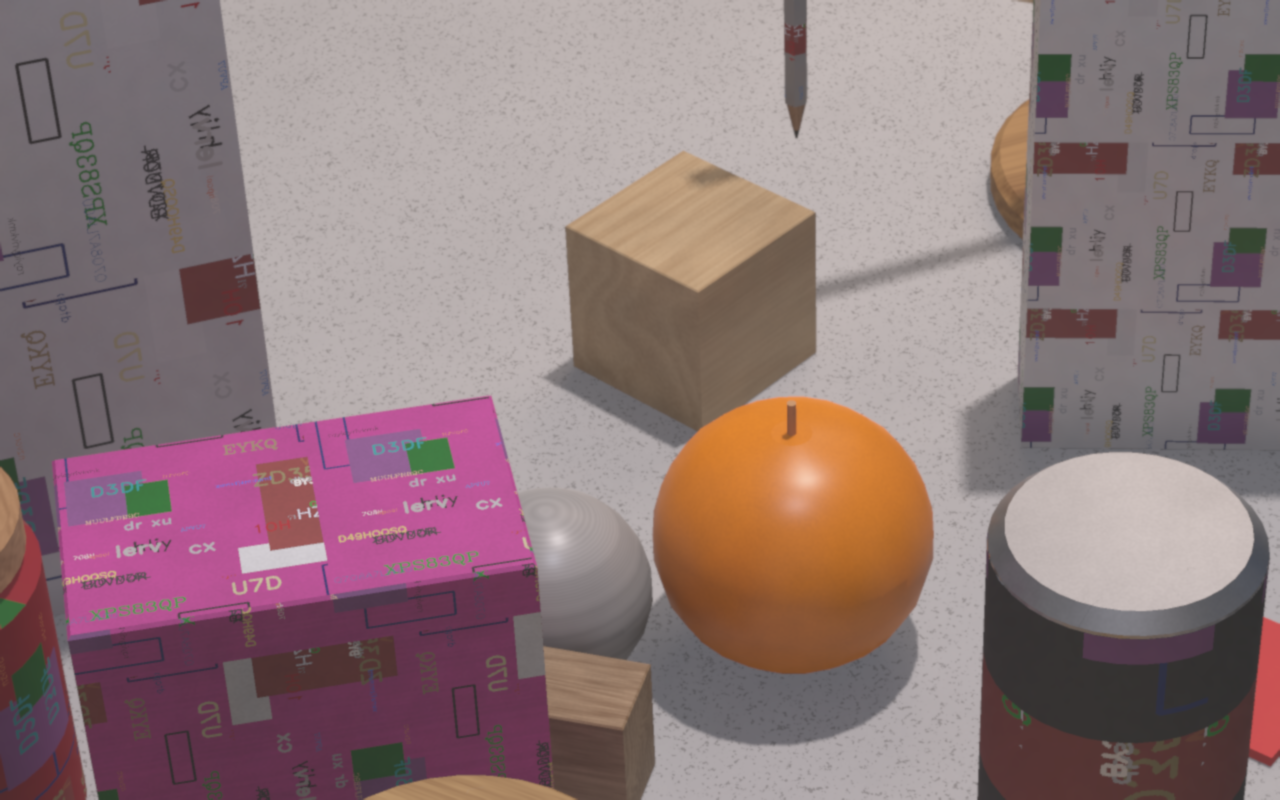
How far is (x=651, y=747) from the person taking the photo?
87.5 cm

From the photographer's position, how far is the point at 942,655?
91.4 centimetres

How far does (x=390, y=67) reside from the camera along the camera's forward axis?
1.172 metres

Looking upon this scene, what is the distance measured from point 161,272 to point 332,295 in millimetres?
181

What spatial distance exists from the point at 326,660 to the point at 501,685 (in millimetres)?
42

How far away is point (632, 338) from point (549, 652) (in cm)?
15.9

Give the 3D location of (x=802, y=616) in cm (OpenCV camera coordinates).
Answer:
(4.3, 5.8, 86.9)

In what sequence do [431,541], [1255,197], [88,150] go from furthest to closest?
[1255,197], [88,150], [431,541]

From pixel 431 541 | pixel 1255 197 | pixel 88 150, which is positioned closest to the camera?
pixel 431 541

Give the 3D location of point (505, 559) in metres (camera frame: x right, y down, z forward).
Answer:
(-0.030, 0.035, 0.721)

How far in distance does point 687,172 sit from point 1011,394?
0.122 metres

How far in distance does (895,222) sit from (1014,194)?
1.62 inches

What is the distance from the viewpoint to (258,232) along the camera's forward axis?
1092 mm

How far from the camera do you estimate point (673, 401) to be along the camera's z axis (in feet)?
3.276

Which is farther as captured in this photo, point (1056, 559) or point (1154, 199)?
point (1154, 199)

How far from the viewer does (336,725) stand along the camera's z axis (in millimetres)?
736

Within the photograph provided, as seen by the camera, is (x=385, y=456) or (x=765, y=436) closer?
(x=385, y=456)

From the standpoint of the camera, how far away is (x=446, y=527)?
731 mm

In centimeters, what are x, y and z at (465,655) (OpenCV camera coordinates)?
(-3.9, 5.7, 73.1)

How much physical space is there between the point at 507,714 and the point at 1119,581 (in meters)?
0.144

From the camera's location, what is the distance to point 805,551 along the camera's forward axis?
86.3 centimetres

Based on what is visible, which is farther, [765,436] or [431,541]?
[765,436]

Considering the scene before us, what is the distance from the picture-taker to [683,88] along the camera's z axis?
1154 millimetres
